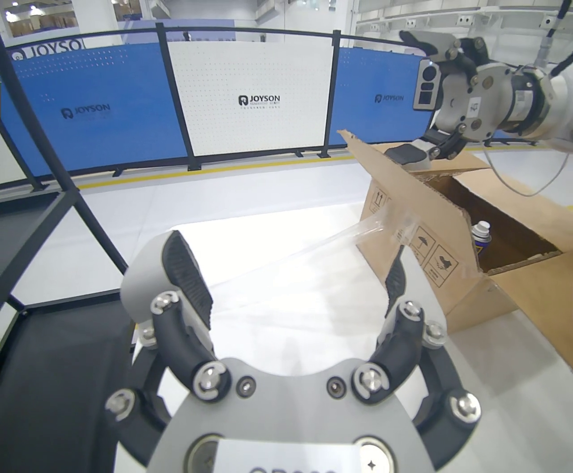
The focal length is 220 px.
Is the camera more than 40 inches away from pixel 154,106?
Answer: yes
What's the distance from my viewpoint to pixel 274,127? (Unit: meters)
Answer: 2.28 meters
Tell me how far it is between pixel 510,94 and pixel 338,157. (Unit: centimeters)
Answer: 260 centimeters
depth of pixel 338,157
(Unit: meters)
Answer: 2.62 meters
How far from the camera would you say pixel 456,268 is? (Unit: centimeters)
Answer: 25 centimeters
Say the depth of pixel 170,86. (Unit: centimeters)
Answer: 177 centimeters
